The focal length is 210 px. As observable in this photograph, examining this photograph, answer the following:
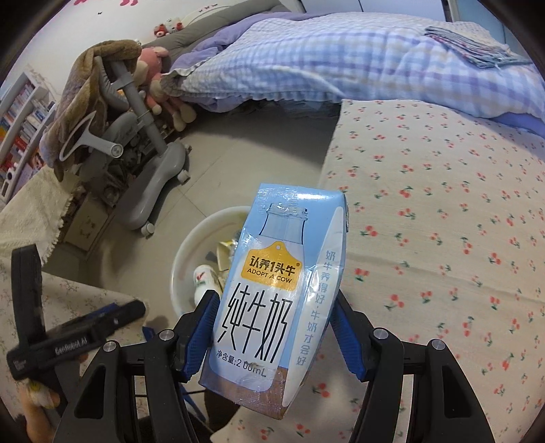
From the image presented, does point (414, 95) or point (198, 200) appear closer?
point (414, 95)

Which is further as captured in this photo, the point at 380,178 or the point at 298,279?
the point at 380,178

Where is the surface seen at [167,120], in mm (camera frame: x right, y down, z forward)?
(-783, -875, 1217)

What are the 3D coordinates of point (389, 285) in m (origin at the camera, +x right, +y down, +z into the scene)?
(0.102, 0.040, 0.164)

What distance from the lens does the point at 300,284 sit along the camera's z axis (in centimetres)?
9.2

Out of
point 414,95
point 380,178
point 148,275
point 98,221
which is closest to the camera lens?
point 380,178

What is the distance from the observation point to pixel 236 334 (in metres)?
0.09

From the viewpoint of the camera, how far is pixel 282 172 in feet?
2.40

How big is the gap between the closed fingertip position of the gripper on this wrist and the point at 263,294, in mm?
38

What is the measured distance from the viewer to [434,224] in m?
0.17

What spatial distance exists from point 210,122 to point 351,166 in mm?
1336

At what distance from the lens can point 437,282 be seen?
0.14 m

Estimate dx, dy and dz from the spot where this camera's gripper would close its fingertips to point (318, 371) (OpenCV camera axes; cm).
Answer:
(3.8, 7.9, 2.6)

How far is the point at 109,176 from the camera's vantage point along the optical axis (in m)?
1.11

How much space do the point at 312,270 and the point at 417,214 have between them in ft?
0.53

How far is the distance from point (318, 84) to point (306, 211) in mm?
502

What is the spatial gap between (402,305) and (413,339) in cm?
3.2

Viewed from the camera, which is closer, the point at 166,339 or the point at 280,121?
the point at 166,339

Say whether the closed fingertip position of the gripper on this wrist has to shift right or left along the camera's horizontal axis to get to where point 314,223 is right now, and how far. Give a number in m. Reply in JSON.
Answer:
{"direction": "right", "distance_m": 0.018}

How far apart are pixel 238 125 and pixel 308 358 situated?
3.969 feet

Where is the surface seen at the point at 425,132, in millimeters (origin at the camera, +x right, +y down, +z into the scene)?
(218, -156, 215)

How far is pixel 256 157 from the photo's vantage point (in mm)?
834

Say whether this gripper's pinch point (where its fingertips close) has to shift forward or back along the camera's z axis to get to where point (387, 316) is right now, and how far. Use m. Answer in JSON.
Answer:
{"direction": "forward", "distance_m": 0.024}

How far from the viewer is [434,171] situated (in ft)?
0.62

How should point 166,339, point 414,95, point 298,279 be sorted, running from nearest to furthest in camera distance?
point 166,339 → point 298,279 → point 414,95

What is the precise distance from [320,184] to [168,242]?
0.75m

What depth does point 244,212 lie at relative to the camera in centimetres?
29.0
